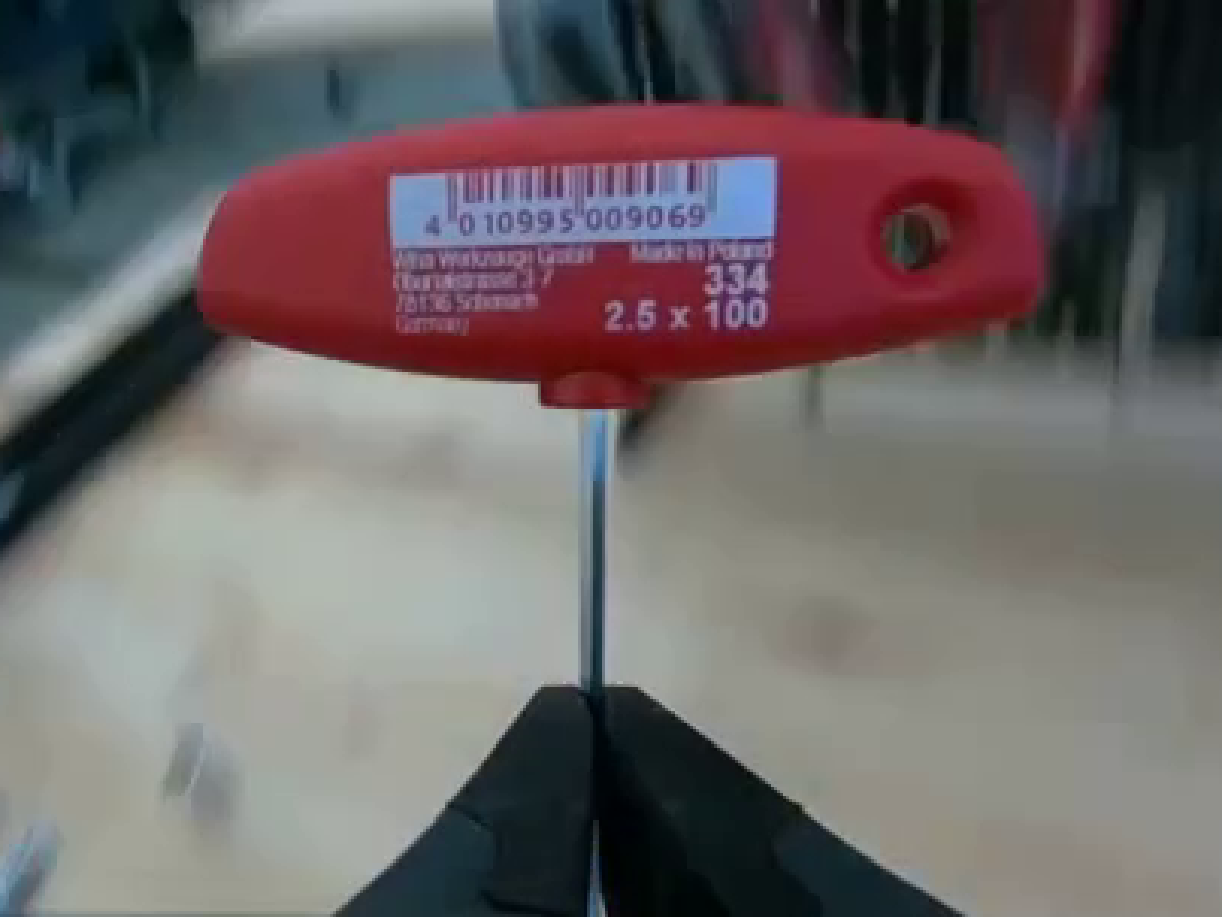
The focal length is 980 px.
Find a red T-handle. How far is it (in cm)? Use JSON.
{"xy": [597, 252], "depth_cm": 8.4}
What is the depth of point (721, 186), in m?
0.082
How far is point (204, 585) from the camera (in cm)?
46.0
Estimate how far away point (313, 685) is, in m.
0.398
